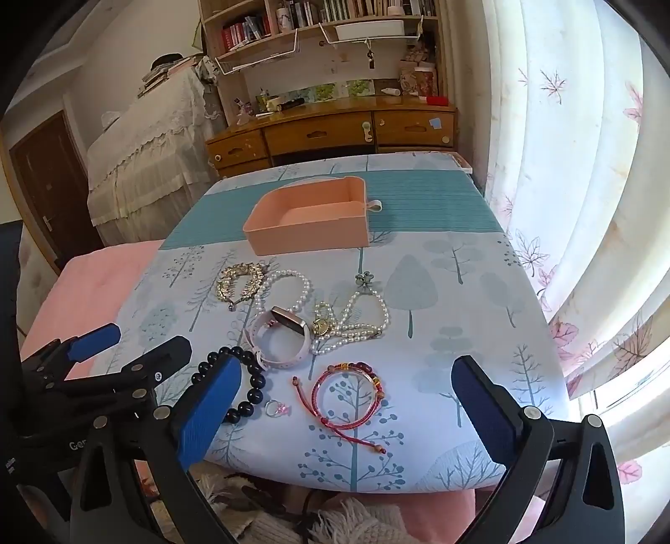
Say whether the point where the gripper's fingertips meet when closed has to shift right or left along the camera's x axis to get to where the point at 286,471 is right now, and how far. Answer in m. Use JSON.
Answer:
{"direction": "left", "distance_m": 0.050}

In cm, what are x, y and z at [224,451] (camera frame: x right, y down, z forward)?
(-11.3, 15.3, 18.2)

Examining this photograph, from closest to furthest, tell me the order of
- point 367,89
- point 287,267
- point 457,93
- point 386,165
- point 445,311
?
point 445,311 → point 287,267 → point 386,165 → point 457,93 → point 367,89

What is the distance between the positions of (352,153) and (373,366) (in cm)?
103.2

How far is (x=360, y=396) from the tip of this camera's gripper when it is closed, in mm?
101

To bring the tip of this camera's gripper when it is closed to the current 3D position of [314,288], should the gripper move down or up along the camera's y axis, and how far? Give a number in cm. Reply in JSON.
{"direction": "up", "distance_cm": 3.5}

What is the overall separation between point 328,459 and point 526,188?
0.57 metres

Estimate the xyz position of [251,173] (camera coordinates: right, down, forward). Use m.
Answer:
(-0.267, -0.320, 0.642)

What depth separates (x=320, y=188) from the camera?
41.3 cm

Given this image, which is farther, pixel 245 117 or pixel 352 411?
pixel 245 117

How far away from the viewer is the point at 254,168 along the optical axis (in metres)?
1.13

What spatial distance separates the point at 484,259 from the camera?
11.67 inches

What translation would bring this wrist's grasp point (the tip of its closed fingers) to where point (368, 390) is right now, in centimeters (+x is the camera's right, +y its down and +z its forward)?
(1.9, 5.5, 8.4)

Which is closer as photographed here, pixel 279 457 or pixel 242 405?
pixel 279 457

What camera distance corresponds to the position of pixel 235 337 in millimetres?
273

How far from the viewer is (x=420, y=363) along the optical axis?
22.2cm

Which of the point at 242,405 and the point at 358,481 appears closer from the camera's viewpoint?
the point at 358,481

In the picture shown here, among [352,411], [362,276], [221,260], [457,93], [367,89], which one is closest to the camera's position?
[352,411]

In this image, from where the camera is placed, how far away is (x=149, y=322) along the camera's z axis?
31.3 centimetres

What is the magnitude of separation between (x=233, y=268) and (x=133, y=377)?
285mm

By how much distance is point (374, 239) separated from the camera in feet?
1.15

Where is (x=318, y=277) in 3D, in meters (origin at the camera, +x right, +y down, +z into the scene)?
(-0.034, -0.011, 0.317)

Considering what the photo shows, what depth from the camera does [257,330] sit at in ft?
0.87

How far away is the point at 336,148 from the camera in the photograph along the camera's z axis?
1016 millimetres

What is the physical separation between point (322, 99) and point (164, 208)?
1187 millimetres

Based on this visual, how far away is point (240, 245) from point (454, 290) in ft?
1.08

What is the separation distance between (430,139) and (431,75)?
372 millimetres
